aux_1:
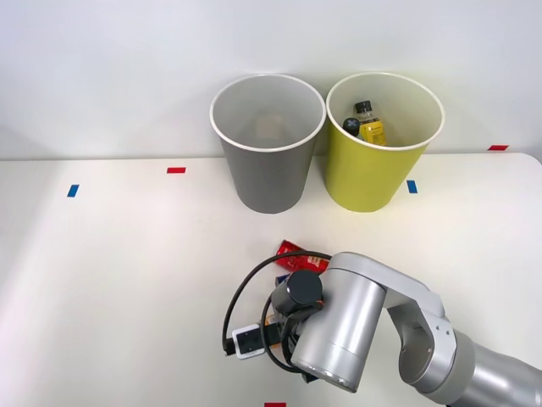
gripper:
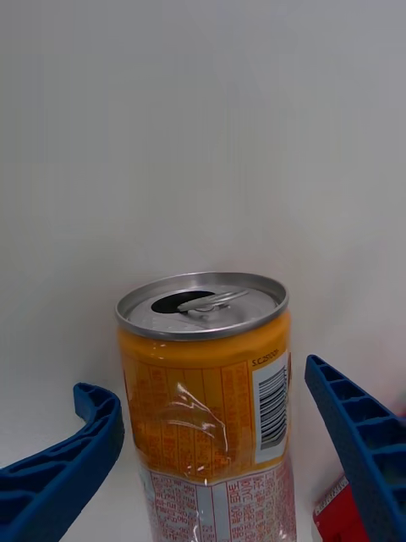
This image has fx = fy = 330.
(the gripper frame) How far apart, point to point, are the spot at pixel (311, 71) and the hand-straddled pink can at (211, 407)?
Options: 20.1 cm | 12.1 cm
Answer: 12.1 cm
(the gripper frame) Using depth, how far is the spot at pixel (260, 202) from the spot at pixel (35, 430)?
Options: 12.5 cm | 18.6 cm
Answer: 12.5 cm
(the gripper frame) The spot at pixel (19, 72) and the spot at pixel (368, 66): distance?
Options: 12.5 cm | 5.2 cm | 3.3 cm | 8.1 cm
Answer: 12.5 cm
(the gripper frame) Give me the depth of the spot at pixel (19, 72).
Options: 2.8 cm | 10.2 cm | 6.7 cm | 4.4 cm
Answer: 10.2 cm
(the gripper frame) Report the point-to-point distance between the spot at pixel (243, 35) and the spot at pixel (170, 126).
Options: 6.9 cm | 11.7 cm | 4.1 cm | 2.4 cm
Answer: 4.1 cm
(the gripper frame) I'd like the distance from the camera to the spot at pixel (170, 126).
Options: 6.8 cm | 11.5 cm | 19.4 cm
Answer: 11.5 cm
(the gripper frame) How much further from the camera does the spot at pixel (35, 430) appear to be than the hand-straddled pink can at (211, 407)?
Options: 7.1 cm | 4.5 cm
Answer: 4.5 cm
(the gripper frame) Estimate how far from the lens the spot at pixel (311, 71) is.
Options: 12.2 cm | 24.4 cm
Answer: 12.2 cm
